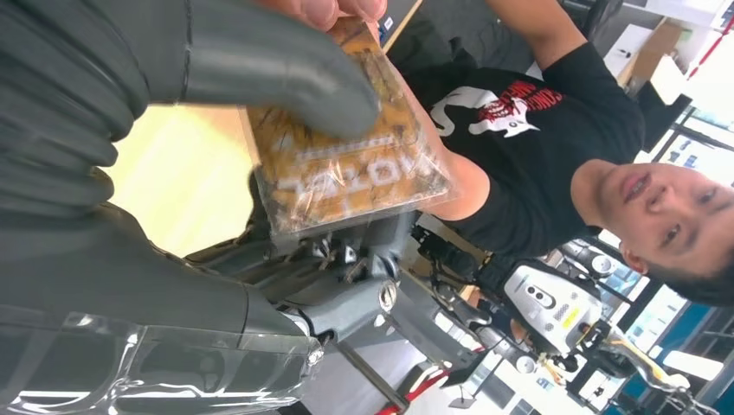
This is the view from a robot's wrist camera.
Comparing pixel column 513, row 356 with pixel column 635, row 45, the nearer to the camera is pixel column 513, row 356.
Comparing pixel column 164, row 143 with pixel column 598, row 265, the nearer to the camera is pixel column 164, row 143.
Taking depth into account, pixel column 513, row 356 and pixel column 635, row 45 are 2.00 meters apart.
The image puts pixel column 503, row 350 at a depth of 1.75 meters.
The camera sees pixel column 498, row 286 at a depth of 1.78 meters.
